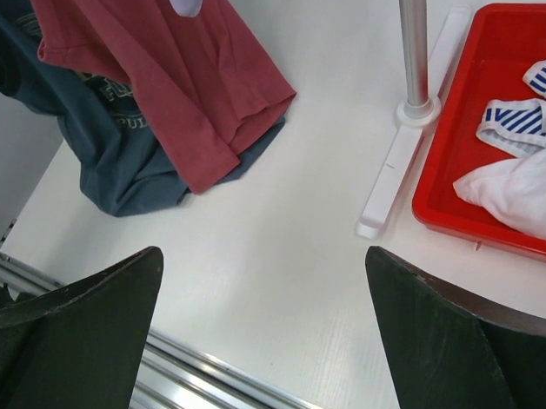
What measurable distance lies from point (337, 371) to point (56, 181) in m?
0.629

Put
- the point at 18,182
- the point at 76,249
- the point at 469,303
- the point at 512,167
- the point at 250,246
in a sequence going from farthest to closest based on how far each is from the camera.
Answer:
the point at 18,182 → the point at 76,249 → the point at 250,246 → the point at 512,167 → the point at 469,303

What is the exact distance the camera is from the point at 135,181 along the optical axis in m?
0.556

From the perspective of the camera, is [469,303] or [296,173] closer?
[469,303]

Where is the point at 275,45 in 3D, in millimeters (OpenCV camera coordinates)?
(4, -288, 615)

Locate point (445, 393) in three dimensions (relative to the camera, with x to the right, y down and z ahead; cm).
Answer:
(4.3, 4.8, 8.4)

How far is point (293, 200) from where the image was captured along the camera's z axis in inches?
19.01

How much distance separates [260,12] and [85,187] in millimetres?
470

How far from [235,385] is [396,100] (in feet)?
1.451

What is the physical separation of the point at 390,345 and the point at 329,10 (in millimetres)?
629

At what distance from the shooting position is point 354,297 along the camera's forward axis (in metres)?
0.406

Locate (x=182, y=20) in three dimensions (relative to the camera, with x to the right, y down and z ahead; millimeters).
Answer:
(-125, -254, 467)

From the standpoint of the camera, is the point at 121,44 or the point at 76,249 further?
the point at 76,249

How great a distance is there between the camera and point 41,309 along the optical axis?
7.8 cm

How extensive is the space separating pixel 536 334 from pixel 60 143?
876mm

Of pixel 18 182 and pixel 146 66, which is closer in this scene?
pixel 146 66

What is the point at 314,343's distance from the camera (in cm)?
40.1

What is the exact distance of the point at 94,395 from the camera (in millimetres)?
90

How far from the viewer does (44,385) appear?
70mm

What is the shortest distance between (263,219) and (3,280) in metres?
0.505

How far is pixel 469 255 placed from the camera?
1.255 feet

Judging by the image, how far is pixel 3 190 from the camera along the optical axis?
669 mm

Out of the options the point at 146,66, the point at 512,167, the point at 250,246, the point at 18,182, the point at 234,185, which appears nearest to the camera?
the point at 512,167
